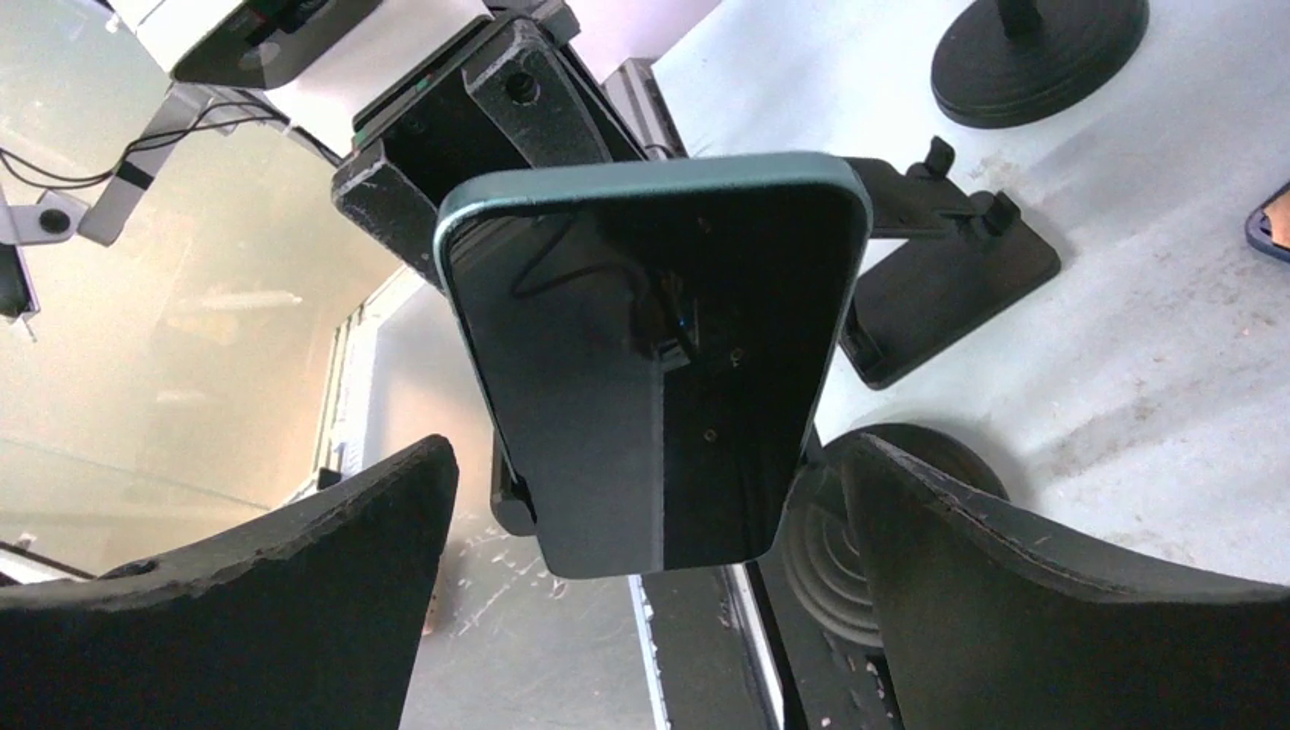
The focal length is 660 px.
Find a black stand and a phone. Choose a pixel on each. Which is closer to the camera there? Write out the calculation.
Black stand: pixel (1032, 52), depth ≈ 37.2 cm
Phone: pixel (647, 280), depth ≈ 10.9 cm
Compare the depths: 10.9 < 37.2
Closer: phone
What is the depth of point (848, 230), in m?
0.105
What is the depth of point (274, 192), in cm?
133.0
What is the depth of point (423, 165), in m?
0.175
